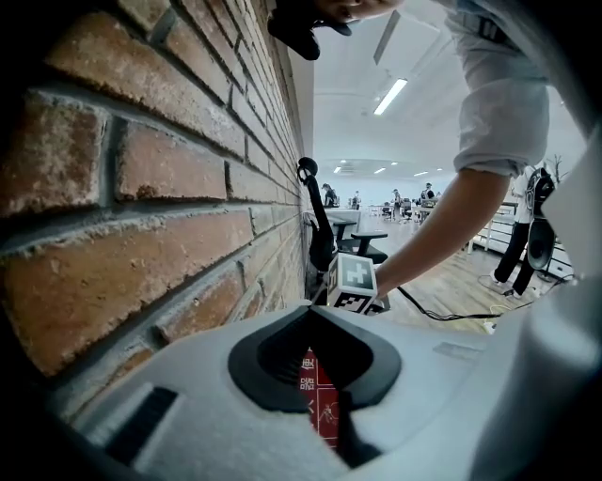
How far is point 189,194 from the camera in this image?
92mm

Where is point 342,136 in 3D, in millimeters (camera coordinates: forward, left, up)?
(3158, -1020, 2628)

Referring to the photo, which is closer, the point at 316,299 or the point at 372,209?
the point at 316,299

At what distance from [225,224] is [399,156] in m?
4.77

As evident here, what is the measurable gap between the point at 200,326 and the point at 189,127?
165mm

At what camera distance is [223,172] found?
13.8cm

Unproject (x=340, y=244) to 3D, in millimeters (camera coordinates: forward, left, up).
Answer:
(1315, -355, -64)

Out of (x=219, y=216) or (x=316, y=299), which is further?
(x=316, y=299)

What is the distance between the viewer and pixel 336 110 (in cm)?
259.2

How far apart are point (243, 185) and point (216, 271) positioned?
0.12 meters

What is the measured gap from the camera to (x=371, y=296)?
196 millimetres

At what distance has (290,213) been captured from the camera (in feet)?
1.98

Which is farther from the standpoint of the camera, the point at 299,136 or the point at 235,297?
the point at 299,136

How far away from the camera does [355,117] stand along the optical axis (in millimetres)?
2753

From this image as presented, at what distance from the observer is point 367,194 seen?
4.51 meters

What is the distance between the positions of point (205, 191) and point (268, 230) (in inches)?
7.57

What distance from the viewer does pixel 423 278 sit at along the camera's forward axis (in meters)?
1.34

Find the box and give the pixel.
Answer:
(320, 402)
